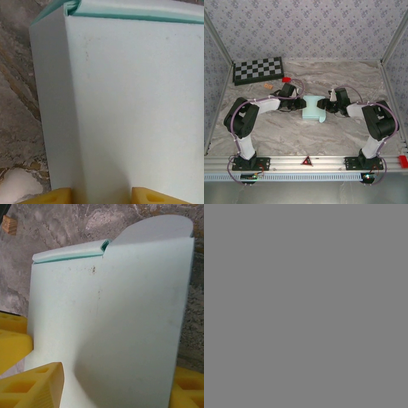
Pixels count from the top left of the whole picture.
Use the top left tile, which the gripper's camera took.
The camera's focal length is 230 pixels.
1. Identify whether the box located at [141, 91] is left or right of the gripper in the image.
right
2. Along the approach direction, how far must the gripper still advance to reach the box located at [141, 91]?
about 1.8 centimeters
